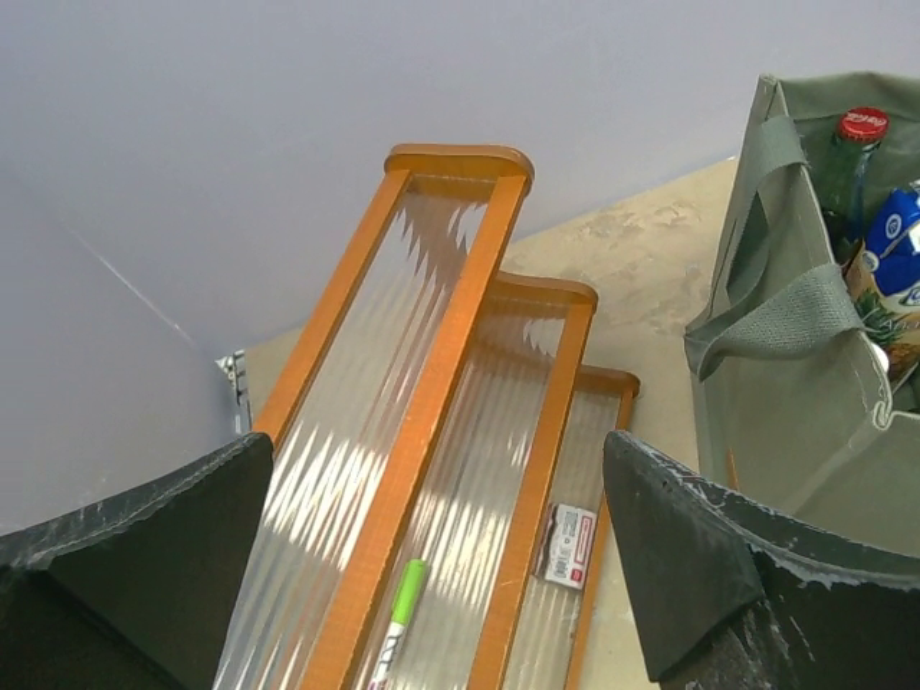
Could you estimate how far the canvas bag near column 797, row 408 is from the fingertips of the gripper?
About 0.273 m from the canvas bag near column 797, row 408.
